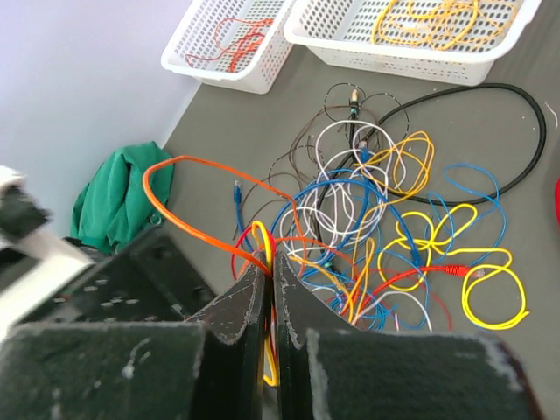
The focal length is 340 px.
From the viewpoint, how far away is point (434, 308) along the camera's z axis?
42.9 cm

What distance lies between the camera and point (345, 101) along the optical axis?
595mm

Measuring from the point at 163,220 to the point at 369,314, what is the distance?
0.447 meters

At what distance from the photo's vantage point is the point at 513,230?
420 millimetres

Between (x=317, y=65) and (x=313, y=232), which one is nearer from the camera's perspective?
(x=313, y=232)

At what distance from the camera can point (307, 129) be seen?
2.011ft

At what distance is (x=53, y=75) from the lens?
0.636 metres

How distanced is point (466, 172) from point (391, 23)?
0.316 m

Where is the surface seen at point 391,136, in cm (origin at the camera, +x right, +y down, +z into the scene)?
(17.5, -12.0, 53.5)

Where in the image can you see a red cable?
[273, 244]

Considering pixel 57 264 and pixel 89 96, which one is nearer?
pixel 57 264

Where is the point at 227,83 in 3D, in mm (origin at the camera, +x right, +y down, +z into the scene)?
(-104, -258, 682)

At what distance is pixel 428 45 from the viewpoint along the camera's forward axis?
0.552 metres

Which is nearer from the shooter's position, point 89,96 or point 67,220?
point 89,96

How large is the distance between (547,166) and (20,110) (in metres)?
0.841

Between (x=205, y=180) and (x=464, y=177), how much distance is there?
1.502 ft

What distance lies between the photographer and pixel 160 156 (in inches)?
28.00

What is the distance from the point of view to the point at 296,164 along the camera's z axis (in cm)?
59.9
